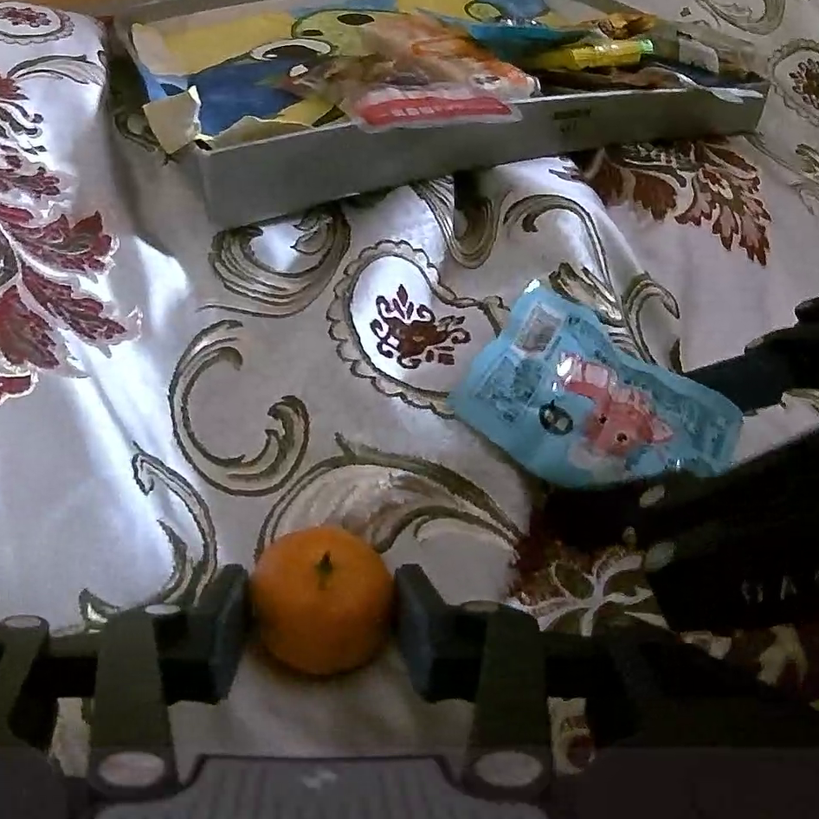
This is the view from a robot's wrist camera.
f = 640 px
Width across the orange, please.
Around 3.2 cm, I'd say.
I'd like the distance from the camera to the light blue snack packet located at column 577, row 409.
It's 17.9 cm away.
